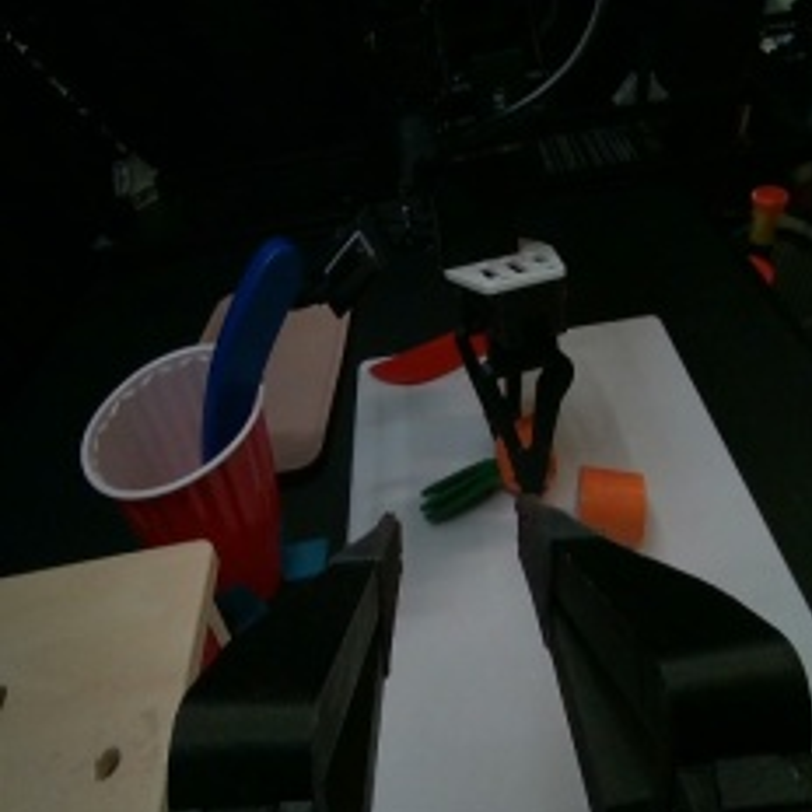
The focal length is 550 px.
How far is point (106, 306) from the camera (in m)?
0.60
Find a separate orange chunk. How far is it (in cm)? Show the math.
Position in the image: (617, 502)
Opposite edges: (577, 500), (650, 512)
Span in pixels = √((650 - 577)² + (512 - 500)²) = 74 px
Physical span ≈ 4.4 cm
Distance from the camera = focal length · physical span / span in pixels = 550 · 4.4 / 74 = 32.7 cm
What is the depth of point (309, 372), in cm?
48.5
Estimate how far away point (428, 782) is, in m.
0.28
